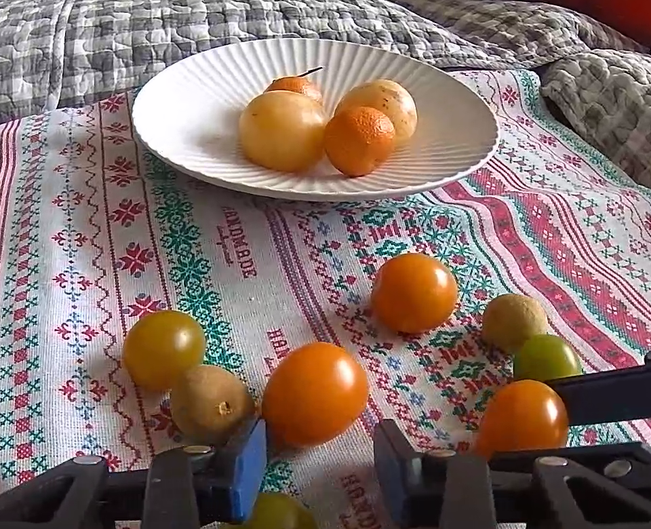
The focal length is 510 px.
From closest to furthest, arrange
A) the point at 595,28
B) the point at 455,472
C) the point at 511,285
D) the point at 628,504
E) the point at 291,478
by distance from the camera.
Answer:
the point at 628,504, the point at 455,472, the point at 291,478, the point at 511,285, the point at 595,28

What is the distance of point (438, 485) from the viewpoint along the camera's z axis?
0.333ft

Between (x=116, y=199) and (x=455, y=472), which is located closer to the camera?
(x=455, y=472)

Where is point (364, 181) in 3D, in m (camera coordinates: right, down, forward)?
(0.020, -0.042, 0.256)

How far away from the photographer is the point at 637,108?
35.6 cm

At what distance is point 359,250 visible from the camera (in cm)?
23.9

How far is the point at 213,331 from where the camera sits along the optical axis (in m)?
0.205

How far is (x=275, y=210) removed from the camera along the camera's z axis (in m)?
0.241

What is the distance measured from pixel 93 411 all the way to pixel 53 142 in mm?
203

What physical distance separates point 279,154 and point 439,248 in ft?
0.316

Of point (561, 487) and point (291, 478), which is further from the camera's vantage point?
point (291, 478)

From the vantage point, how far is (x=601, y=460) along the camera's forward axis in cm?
10.8

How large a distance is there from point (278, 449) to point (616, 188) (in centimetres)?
29.9

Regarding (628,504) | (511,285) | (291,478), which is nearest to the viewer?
(628,504)

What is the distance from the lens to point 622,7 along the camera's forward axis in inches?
19.98

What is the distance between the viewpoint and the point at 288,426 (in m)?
0.154

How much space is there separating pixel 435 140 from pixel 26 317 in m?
0.238

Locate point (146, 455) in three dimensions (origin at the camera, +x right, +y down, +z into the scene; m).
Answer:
(-0.062, 0.065, 0.158)

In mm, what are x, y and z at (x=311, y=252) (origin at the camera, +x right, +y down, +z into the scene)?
(-6, -6, 235)

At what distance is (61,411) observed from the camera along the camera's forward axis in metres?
0.159

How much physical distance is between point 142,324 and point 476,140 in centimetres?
20.1

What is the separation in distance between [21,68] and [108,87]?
73mm
